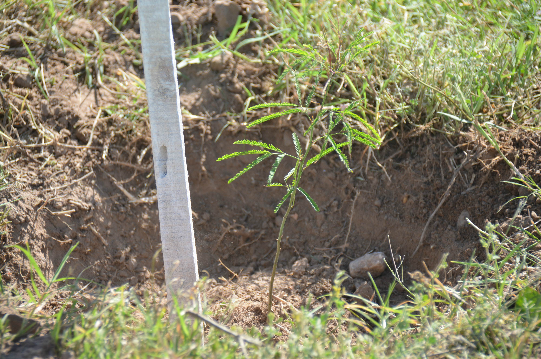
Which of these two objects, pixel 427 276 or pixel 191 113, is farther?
pixel 191 113

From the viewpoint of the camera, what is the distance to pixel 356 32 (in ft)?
8.89

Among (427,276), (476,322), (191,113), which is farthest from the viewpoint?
(191,113)

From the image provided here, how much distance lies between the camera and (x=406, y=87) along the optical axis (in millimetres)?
2486

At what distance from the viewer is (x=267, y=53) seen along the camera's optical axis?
1.78 metres

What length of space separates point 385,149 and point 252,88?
988 millimetres

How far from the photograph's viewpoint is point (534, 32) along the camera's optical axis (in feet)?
7.68

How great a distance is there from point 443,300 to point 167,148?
127 cm

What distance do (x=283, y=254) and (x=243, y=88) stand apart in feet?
3.79

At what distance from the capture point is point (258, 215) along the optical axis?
97.1 inches

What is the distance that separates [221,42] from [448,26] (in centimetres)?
171

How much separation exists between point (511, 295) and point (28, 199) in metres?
2.40

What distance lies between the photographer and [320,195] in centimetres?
243

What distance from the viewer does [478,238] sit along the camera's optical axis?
6.54 ft

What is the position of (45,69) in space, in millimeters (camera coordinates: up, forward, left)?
(754, 2611, 1544)

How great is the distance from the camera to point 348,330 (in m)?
1.43

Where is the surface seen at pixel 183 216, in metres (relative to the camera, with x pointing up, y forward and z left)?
(-0.16, 1.68, 0.38)

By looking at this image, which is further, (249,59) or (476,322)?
(249,59)

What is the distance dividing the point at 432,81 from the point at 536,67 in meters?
0.65

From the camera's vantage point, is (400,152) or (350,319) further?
(400,152)

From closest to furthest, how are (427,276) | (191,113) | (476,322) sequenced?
(476,322) → (427,276) → (191,113)

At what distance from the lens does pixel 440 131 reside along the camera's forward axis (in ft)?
7.47

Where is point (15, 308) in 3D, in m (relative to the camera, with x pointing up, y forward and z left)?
(-0.46, 1.37, 0.92)
